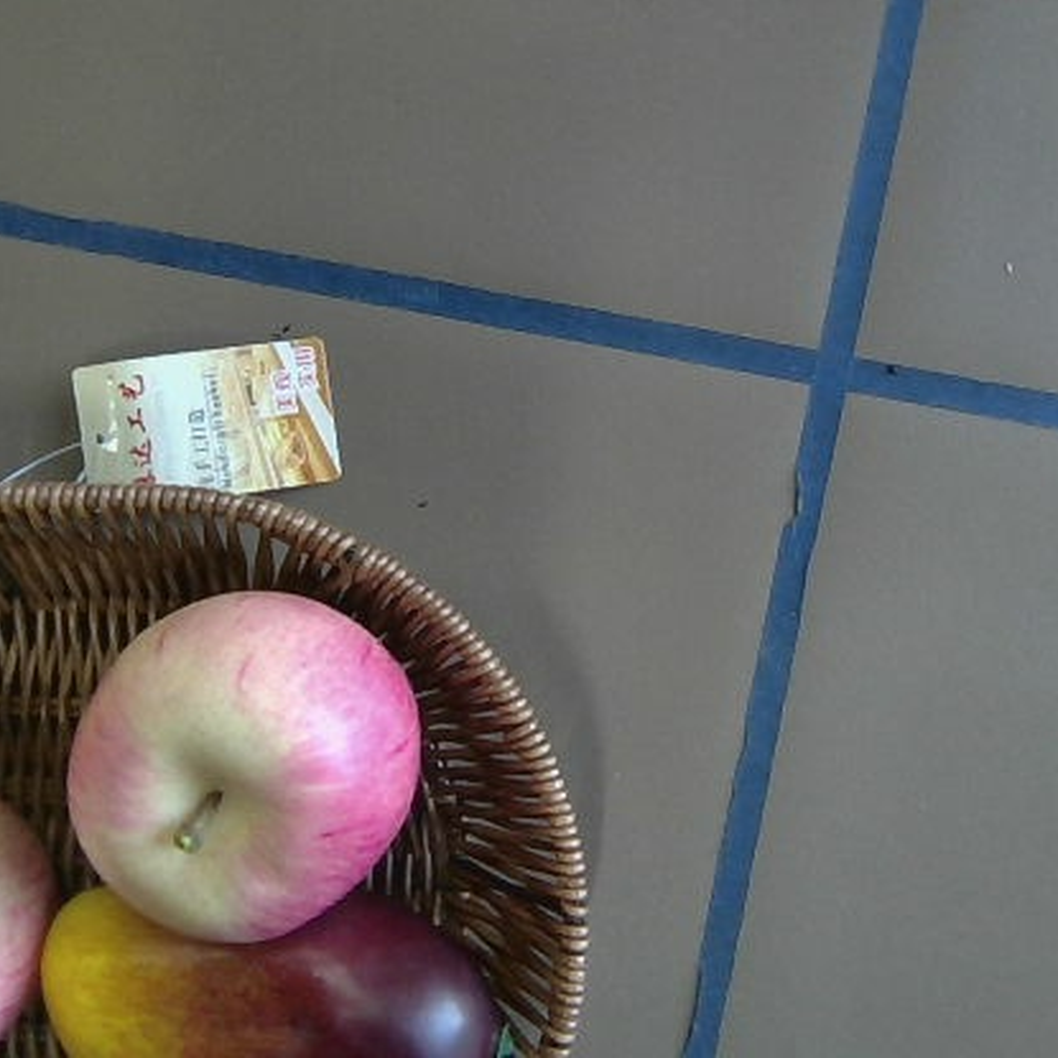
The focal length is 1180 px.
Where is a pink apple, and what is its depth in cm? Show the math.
Location: (248, 738)
Endpoints: (135, 908), (351, 620)
Size in pixels = √((351 − 135)² + (908 − 620)²) = 360 px
Real size ≈ 8.1 cm
Depth = focal length × real size ÷ size in pixels = 1180 × 8.1 ÷ 360 = 26.6 cm
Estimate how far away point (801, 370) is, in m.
0.34
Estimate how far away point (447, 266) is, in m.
0.34
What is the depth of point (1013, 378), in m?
0.34
